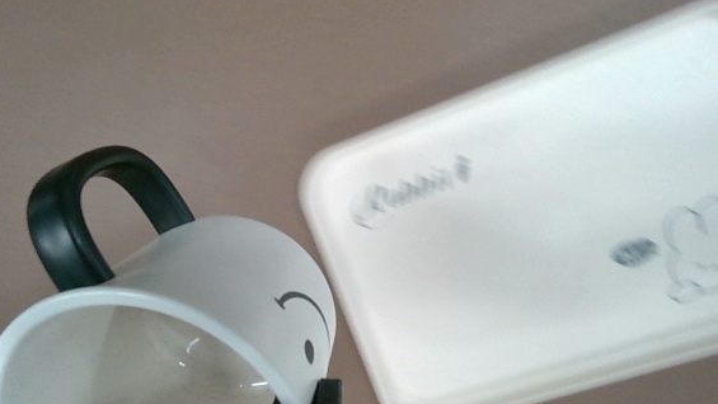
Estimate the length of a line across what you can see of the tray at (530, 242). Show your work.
True span ≈ 22.7 cm
Edge pixels: (511, 77), (629, 377)
Apparent span = √((629 - 511)² + (377 - 77)²) = 322 px
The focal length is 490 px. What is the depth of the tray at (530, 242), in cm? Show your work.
Distance = focal length · true span / apparent span = 490 · 22.7 / 322 = 34.5 cm
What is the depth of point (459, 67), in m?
0.331
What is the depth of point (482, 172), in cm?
33.8
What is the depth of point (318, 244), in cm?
35.9
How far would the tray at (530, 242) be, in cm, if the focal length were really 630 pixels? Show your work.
Distance = focal length · true span / apparent span = 630 · 22.7 / 322 = 44.4 cm
